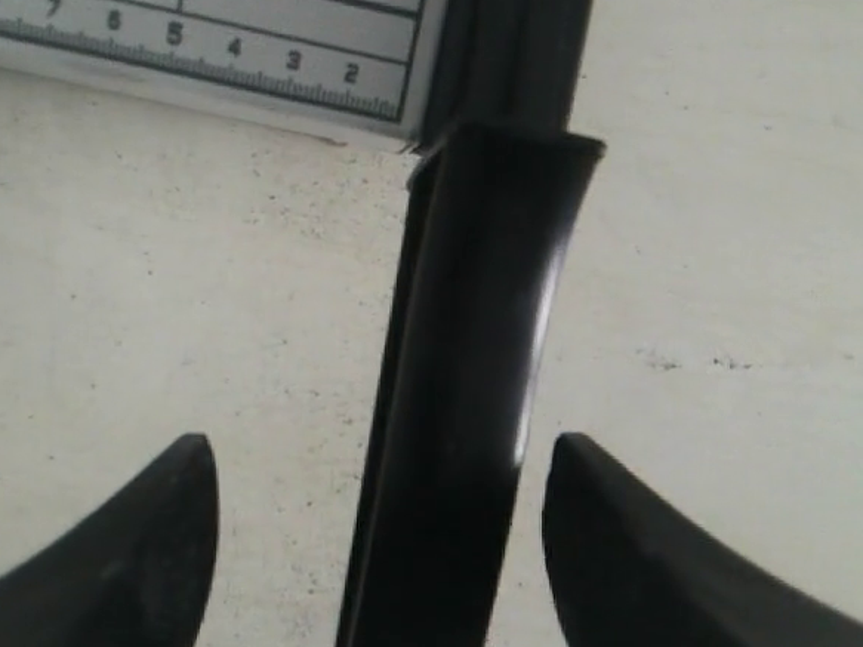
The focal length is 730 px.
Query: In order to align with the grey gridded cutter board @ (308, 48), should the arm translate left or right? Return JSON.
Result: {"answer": "left"}
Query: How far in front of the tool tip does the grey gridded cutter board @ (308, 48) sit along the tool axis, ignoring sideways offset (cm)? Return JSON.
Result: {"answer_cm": 2.8}
